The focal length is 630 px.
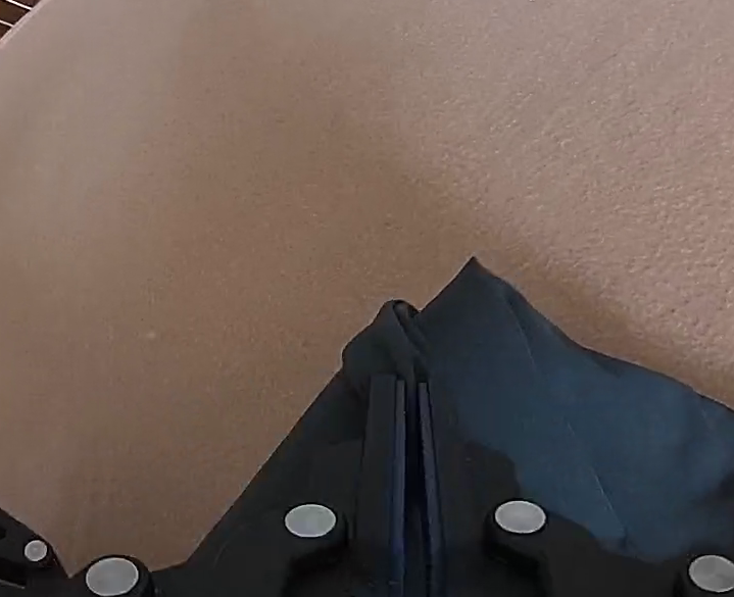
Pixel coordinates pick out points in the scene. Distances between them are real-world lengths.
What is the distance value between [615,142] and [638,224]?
35mm

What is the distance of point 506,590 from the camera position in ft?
0.234

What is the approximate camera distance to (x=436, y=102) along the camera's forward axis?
0.245m

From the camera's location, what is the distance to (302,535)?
78 millimetres

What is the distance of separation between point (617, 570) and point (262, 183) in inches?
8.58

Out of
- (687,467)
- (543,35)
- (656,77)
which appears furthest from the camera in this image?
(543,35)

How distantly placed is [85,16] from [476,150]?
0.333m

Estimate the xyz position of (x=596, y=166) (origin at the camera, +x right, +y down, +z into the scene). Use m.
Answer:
(0.081, -0.046, 0.209)

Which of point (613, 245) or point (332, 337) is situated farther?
point (332, 337)

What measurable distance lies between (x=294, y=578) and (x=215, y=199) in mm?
212

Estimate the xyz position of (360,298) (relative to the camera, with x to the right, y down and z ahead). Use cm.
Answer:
(-0.2, 0.0, 21.9)

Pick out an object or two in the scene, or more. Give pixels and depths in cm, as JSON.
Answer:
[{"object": "blanket", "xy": [494, 51], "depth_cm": 24.7}, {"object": "pants", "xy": [678, 490], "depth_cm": 15.1}]

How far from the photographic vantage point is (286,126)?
267mm

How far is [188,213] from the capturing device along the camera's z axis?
265 mm

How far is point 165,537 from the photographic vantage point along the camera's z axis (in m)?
0.206

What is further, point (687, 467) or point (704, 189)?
point (704, 189)

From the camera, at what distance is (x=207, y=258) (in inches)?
9.83

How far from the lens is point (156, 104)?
1.013 ft
